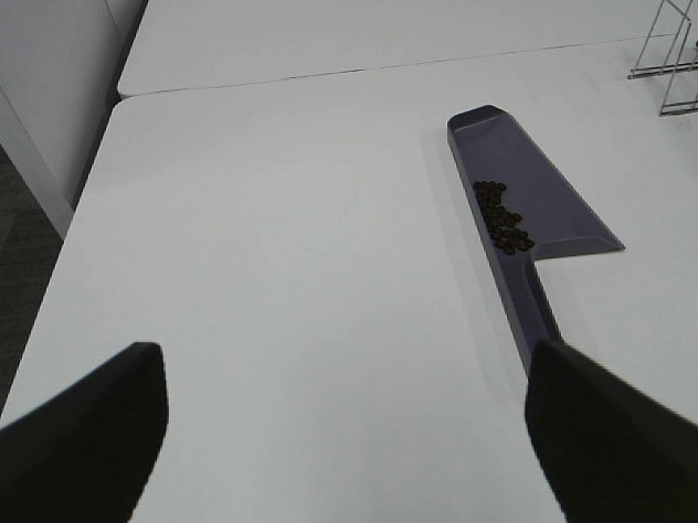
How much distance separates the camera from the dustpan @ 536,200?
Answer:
50.9 cm.
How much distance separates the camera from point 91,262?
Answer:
50.0 cm.
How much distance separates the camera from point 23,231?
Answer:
152.3 cm.
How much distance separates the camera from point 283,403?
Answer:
39.9 cm.
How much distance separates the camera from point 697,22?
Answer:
69.4 cm.
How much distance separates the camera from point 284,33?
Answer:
74.7 cm.
